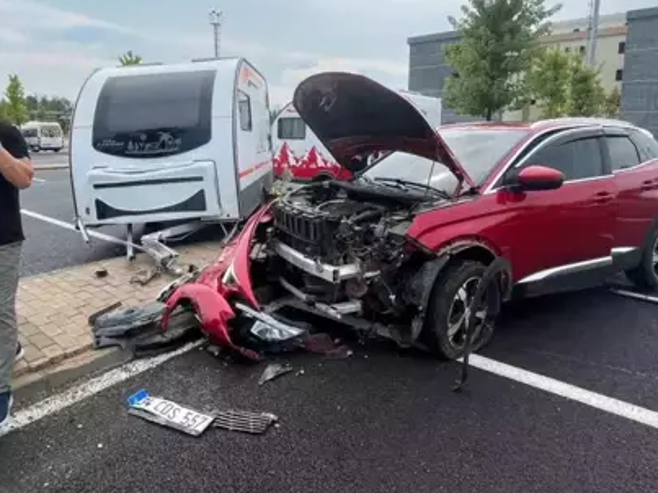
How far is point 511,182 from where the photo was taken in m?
3.79

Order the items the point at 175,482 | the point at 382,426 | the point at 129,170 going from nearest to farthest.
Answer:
the point at 175,482, the point at 382,426, the point at 129,170

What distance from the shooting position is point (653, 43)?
41.1 meters

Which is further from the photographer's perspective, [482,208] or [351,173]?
[351,173]

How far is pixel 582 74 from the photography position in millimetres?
23072

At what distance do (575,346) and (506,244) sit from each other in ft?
3.13

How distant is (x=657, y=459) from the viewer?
2674 mm

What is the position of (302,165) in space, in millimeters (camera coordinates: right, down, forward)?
(-797, -2471, 14362)

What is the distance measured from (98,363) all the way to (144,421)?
77 cm

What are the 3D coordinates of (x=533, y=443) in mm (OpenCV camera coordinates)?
(1078, 1023, 2771)

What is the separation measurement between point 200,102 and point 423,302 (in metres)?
4.01

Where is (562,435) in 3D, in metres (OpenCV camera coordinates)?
(1.27, 1.01, 2.84)

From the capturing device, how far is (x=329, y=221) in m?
3.45

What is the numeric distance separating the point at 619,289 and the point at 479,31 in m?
12.9

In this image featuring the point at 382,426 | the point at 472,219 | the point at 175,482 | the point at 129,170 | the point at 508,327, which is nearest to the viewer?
the point at 175,482

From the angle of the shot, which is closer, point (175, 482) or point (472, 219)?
point (175, 482)

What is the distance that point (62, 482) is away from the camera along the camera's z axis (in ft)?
7.95

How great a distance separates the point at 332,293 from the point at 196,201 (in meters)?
2.91

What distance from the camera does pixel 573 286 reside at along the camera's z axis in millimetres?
4376

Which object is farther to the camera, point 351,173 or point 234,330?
point 351,173

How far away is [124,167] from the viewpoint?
5704mm

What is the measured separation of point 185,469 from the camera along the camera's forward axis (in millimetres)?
2519

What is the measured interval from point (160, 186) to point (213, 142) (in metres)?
0.82
